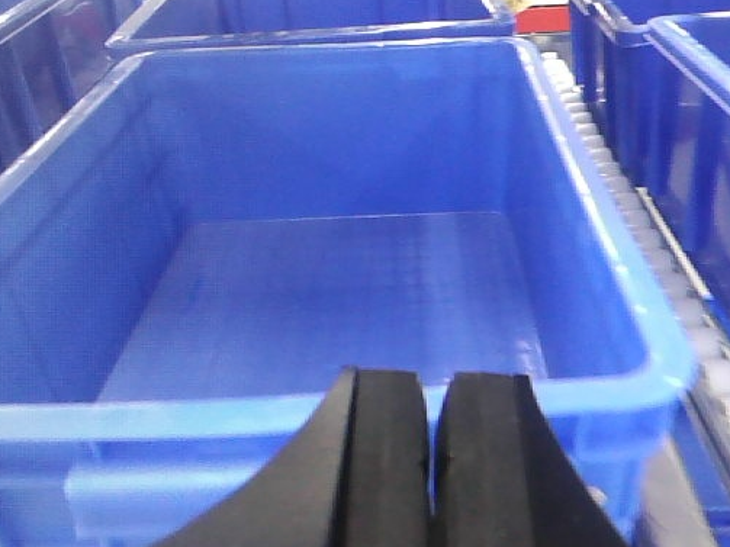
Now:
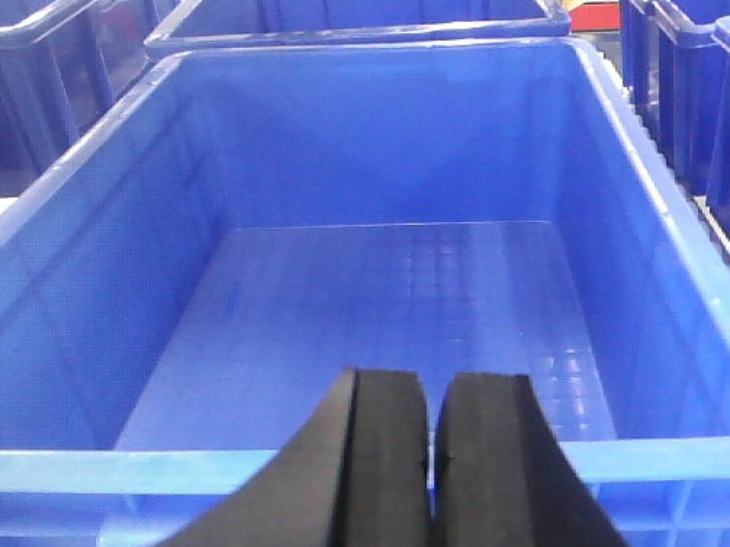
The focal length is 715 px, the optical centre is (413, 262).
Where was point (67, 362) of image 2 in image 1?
[34, 345]
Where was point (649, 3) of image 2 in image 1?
[591, 5]
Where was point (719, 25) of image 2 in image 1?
[651, 25]
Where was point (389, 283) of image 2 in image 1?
[347, 272]
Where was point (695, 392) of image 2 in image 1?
[609, 352]
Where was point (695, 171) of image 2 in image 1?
[639, 165]
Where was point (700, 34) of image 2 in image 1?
[636, 33]
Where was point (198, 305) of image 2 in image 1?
[162, 296]
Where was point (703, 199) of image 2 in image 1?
[644, 190]
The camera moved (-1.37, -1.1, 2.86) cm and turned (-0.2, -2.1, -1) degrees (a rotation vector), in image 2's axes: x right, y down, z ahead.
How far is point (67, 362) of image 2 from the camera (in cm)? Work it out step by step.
In image 1: (34, 345)
Lens distortion: small
With the camera's turn undone = (34, 345) rotated by (0.2, 2.1, 1) degrees = (66, 335)
Shift in y = 335 - 362 = -27 px
Pixels from centre = 335 - 262 = 73 px
Depth = (focal length * move down - pixels from centre * move ahead) / shift = (715 * (-1.1) - 73 * 2.86) / (-27) = (-786.5 - 208.78) / (-27) = -995.28 / (-27) = 36.9 cm
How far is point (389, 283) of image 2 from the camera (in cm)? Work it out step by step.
In image 1: (347, 272)
Lens distortion: small
With the camera's turn undone = (347, 272) rotated by (0.2, 2.1, 1) degrees = (373, 269)
Shift in x = 373 - 389 = -16 px
Pixels from centre = 373 - 413 = -40 px
Depth = (focal length * move right - pixels from centre * move ahead) / shift = (715 * (-1.37) - (-40) * 2.86) / (-16) = (-979.55 - (-114.4)) / (-16) = -865.15 / (-16) = 54.1 cm
